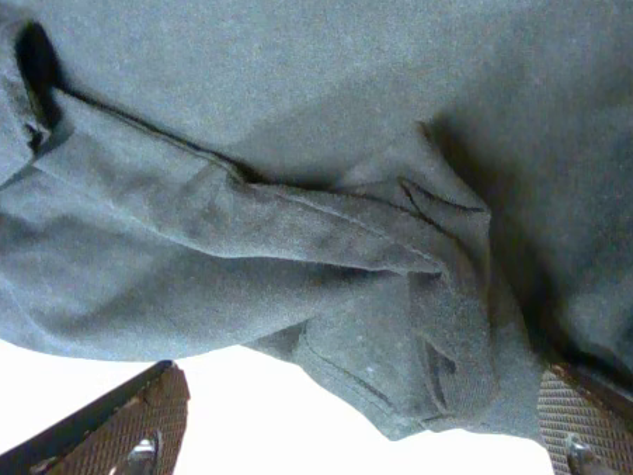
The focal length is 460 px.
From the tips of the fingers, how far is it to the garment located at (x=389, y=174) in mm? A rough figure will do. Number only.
88
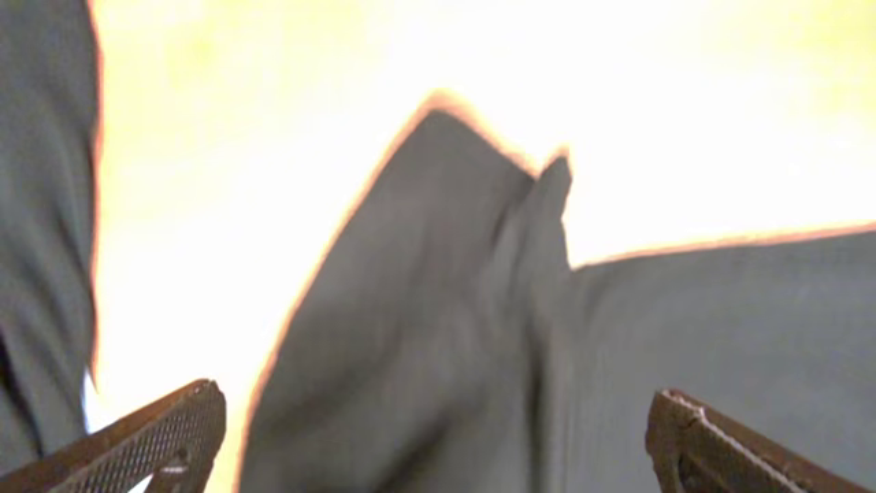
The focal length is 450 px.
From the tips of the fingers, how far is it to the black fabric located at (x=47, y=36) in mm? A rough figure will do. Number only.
410
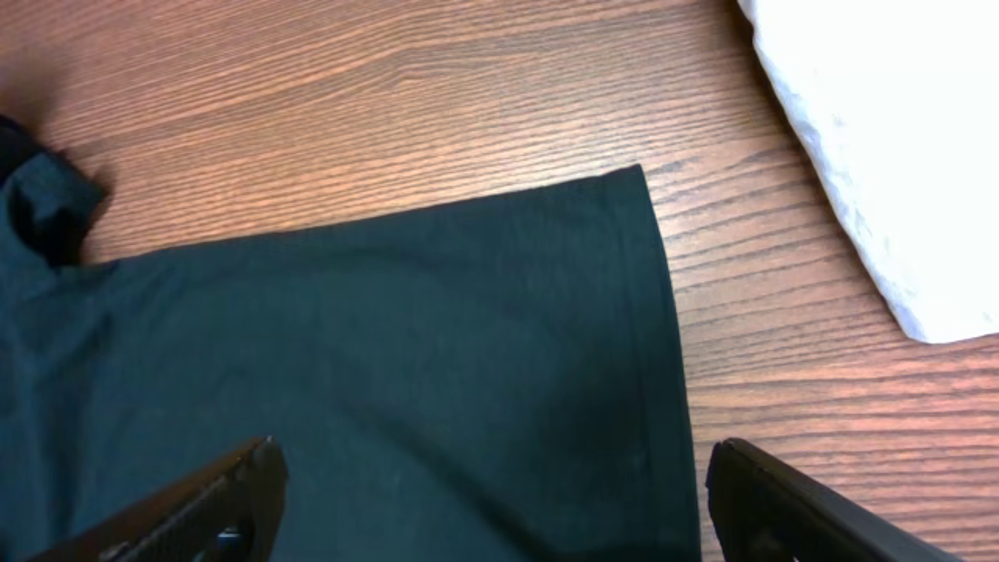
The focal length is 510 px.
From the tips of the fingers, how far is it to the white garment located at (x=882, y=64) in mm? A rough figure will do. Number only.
218
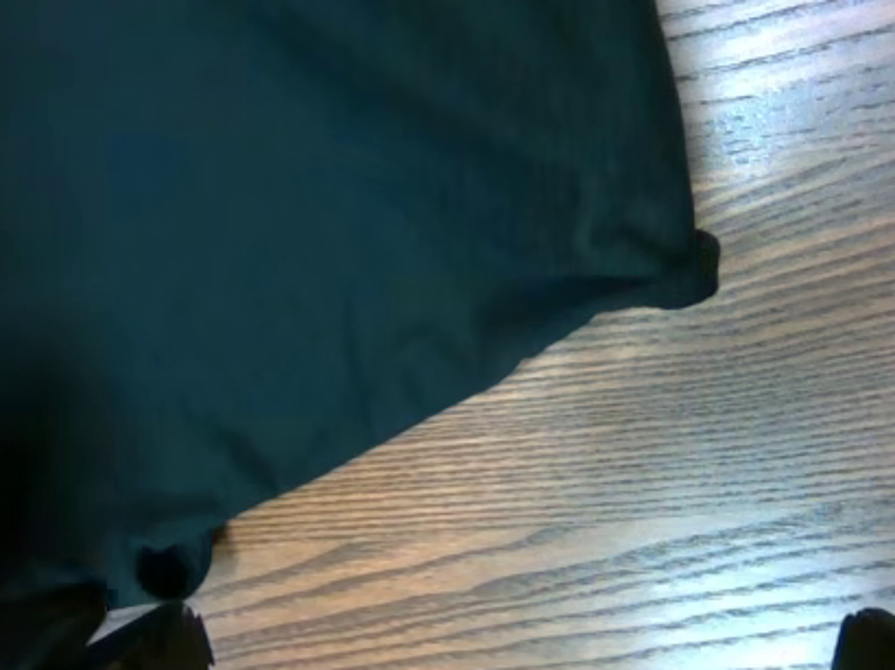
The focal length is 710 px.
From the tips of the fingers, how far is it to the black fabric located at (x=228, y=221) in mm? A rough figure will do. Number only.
189
